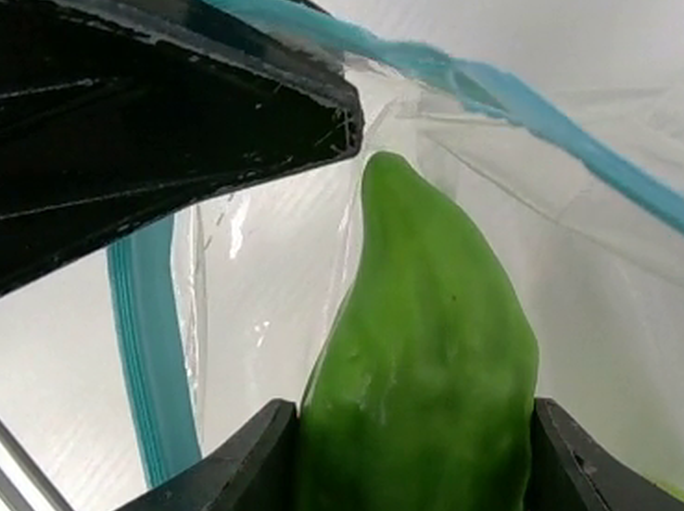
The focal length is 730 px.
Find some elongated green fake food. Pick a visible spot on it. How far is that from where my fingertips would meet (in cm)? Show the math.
Where the fingertips would meet: pixel (415, 414), depth ≈ 14.9 cm
Elongated green fake food: pixel (410, 476), depth ≈ 12.3 cm
Forward = object depth - fingertip depth = 12.3 - 14.9 = -2.6 cm
Right of the fingertips ≈ 0.0 cm
Down from the fingertips ≈ 0.7 cm
Straight-line distance = √(forward² + right² + down²) = √((-2.6)² + 0.0² + 0.7²) = 2.7 cm
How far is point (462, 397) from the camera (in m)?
0.12
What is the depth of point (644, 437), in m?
0.25
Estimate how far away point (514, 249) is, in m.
0.26
